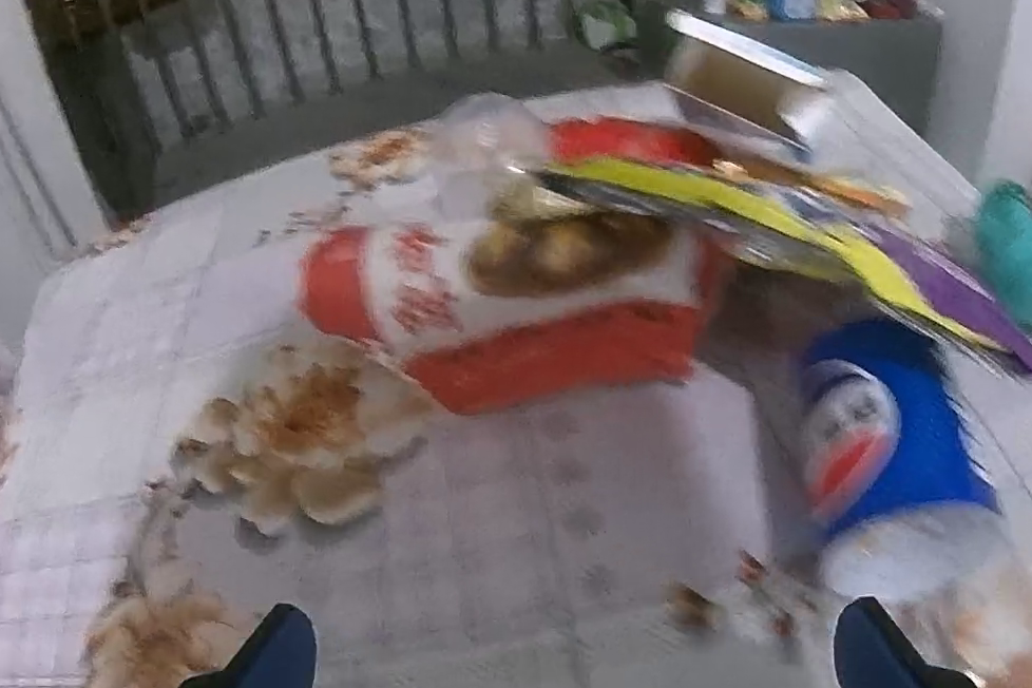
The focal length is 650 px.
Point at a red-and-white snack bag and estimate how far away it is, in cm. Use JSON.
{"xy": [495, 313], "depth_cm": 22.2}
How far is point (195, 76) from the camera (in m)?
1.819
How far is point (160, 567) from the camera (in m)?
0.241
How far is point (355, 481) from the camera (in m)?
0.263
